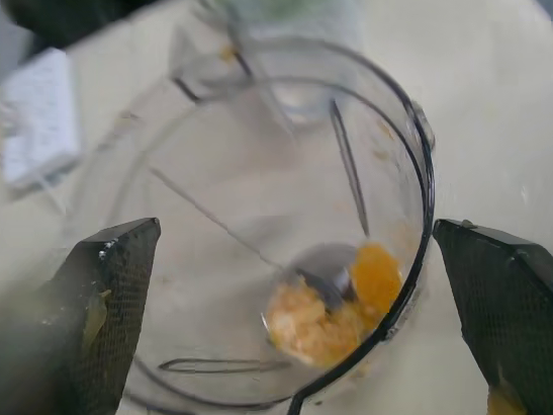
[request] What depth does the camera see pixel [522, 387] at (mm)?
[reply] 70 millimetres
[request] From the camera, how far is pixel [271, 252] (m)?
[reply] 0.305 metres
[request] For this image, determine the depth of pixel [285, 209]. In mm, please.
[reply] 316 millimetres
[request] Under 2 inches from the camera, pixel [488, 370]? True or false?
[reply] false
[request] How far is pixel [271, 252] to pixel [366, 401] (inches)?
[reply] 4.7 inches
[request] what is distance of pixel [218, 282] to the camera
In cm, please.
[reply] 30.7 centimetres
